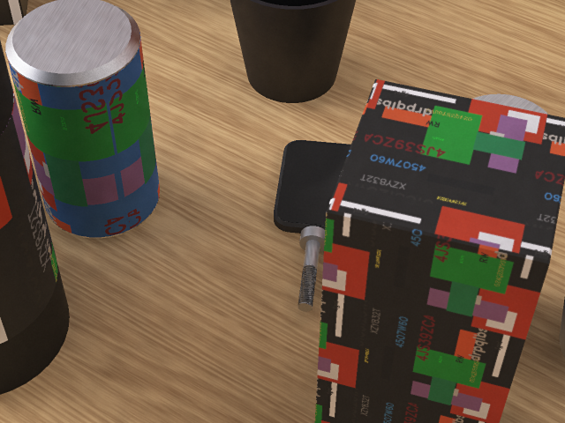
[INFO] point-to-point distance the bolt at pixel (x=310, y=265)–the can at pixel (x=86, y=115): 14.3 cm.
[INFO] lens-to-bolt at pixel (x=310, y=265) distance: 56.3 cm.
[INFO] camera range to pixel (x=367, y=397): 42.2 cm.
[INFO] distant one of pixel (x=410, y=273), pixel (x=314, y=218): Pixel (x=314, y=218).
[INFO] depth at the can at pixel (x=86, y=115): 51.4 cm.
